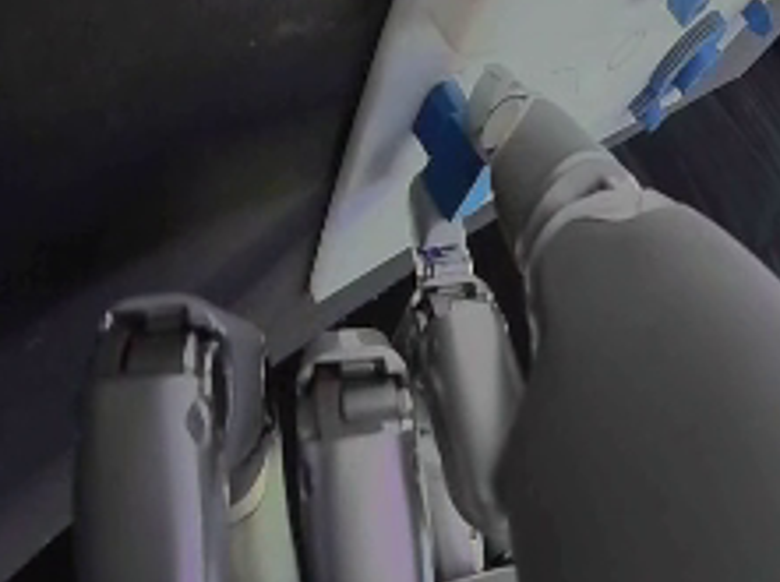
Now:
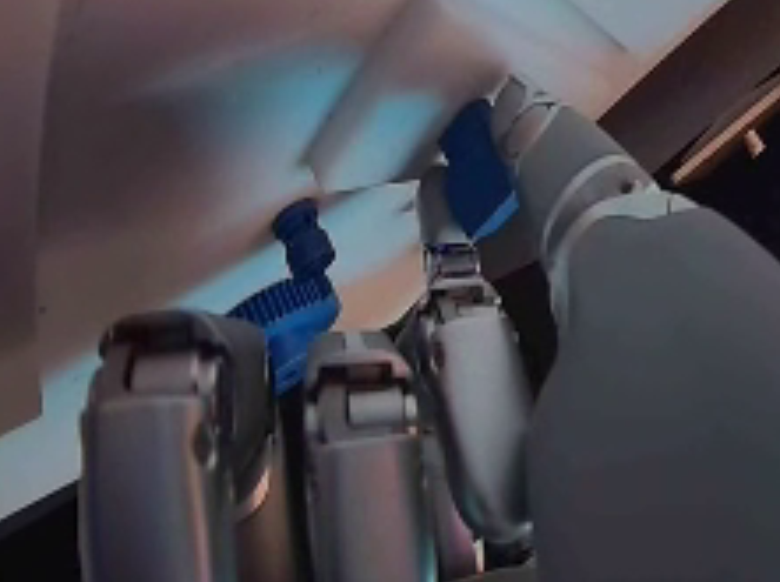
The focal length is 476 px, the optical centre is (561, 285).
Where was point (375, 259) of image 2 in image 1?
[729, 15]
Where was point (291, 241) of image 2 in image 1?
out of view
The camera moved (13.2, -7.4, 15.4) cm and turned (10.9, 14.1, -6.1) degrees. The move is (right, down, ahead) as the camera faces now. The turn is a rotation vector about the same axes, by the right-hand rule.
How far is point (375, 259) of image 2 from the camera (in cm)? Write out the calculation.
In image 1: (729, 15)
Lens distortion: too large to triangulate
Depth ≈ 20.0 cm
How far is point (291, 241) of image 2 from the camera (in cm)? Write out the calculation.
In image 1: out of view, so can't triangulate
Depth ≈ 12.0 cm
